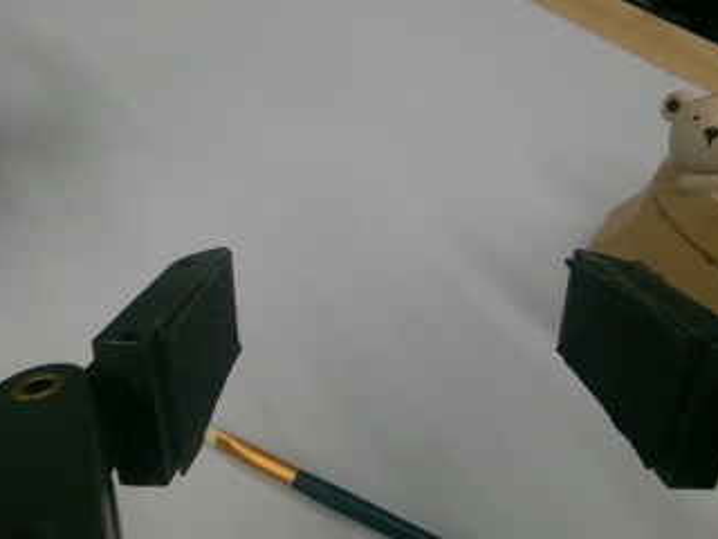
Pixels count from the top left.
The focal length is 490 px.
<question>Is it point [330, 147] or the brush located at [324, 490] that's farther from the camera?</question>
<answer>point [330, 147]</answer>
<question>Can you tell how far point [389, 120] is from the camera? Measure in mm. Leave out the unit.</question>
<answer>303</answer>
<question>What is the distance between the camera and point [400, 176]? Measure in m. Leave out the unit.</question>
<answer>0.276</answer>
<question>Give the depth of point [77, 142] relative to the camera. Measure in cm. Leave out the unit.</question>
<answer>29.0</answer>
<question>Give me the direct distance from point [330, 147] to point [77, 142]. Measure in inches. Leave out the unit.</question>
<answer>6.0</answer>
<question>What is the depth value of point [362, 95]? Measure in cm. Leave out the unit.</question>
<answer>31.6</answer>
